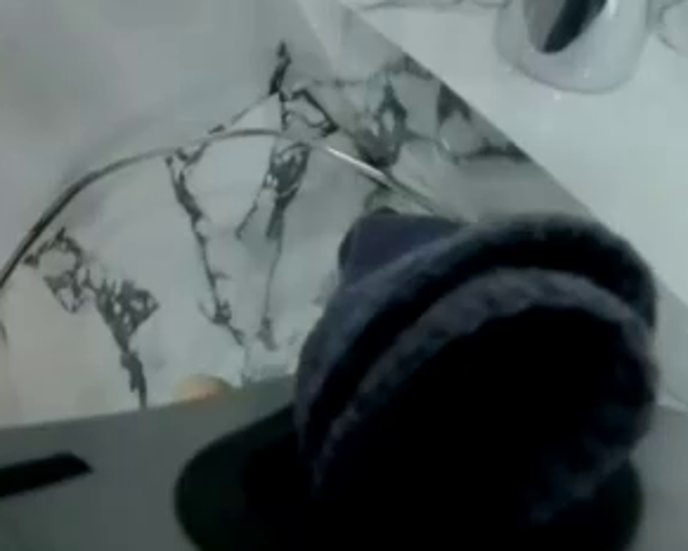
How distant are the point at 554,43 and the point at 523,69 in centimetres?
1.3

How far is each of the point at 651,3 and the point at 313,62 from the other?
0.636 ft

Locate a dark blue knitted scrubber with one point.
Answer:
(474, 374)

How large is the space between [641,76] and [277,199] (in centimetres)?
22.0

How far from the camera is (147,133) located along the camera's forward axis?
0.828ft

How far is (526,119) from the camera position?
3.19 inches

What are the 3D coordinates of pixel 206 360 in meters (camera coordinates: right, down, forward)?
(-0.083, 0.053, 0.220)

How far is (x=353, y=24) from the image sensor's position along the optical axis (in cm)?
11.7

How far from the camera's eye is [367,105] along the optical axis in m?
0.162

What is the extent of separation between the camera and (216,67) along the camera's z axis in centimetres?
23.3

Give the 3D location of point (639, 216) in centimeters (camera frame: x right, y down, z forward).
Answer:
(7.0, -1.1, 6.7)

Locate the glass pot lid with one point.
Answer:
(157,268)

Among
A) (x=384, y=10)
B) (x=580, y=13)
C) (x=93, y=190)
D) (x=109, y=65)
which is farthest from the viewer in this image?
(x=93, y=190)

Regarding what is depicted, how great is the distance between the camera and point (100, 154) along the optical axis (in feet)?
0.801

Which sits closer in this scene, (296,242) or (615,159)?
(615,159)

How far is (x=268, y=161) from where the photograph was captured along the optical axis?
0.842 ft

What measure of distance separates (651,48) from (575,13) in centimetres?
4.8

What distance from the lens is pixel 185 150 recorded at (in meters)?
0.275

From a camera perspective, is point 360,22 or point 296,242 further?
point 296,242
